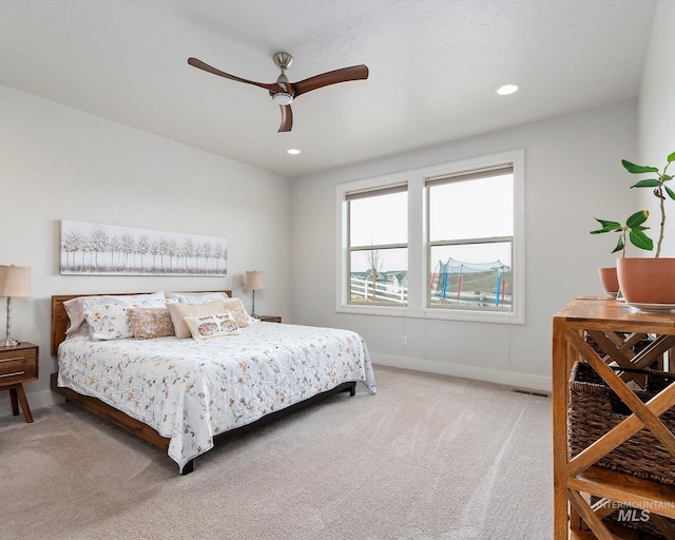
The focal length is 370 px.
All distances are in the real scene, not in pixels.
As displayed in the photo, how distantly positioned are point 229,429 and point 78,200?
2.72 meters

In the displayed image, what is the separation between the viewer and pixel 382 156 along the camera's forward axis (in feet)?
16.2

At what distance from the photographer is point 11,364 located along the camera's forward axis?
2.86 metres

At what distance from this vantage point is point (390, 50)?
8.61ft

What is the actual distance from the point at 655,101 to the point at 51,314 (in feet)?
16.0

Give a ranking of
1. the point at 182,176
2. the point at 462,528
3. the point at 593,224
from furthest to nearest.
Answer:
the point at 182,176, the point at 593,224, the point at 462,528

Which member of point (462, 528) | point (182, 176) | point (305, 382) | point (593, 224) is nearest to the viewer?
point (462, 528)

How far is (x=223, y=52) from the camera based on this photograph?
2654 mm

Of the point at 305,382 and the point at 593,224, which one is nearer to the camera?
the point at 305,382

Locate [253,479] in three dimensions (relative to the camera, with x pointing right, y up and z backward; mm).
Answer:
(-479, -1197, -2137)

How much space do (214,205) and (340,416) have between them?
3.08 meters

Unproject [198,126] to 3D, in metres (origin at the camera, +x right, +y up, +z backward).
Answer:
(-1.45, 1.50, -3.90)

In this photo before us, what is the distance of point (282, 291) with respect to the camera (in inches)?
226

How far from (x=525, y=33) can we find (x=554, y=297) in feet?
7.96

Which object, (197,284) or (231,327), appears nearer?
(231,327)

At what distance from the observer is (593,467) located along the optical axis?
91 centimetres

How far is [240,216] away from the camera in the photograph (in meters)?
5.11

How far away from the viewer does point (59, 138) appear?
345 cm

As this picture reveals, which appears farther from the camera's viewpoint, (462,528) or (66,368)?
(66,368)

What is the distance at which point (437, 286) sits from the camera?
181 inches

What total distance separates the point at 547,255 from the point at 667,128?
2.00 m

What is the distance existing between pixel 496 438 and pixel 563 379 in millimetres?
2149

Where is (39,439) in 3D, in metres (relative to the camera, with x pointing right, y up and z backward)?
(-2.12, -1.20, -2.66)
